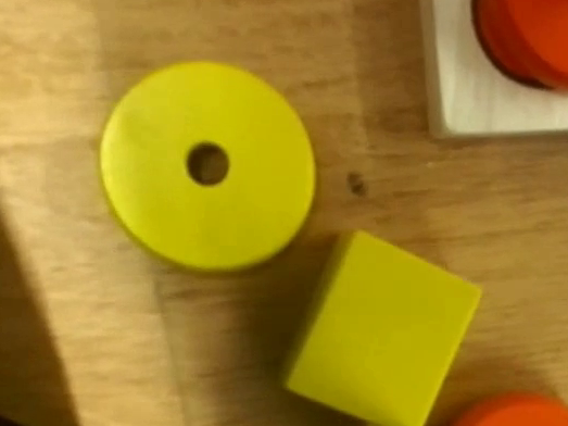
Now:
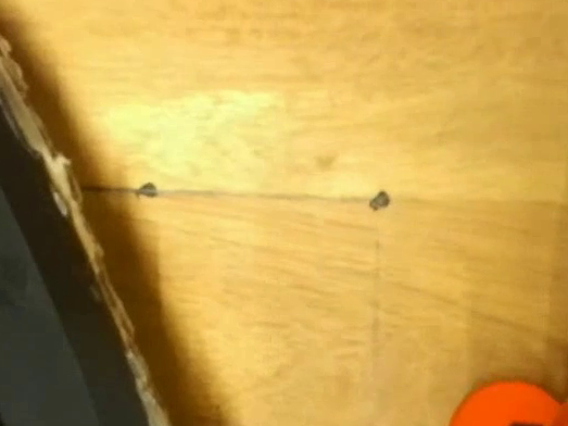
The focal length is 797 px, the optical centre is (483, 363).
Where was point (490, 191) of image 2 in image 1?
out of view
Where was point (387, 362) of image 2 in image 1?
out of view
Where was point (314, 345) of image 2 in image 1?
out of view
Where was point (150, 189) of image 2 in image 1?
out of view
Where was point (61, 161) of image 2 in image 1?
out of view
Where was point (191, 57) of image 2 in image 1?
out of view
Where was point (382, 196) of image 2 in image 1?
out of view
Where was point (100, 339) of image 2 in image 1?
out of view
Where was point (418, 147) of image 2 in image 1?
out of view
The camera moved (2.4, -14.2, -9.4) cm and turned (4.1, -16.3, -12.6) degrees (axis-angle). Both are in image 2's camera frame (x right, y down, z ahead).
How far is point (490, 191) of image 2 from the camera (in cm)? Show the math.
Same point in image 1: out of view, so can't triangulate
Depth by eye ≈ 23.3 cm
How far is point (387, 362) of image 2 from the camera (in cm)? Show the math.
Same point in image 1: out of view, so can't triangulate
Depth by eye ≈ 23.9 cm
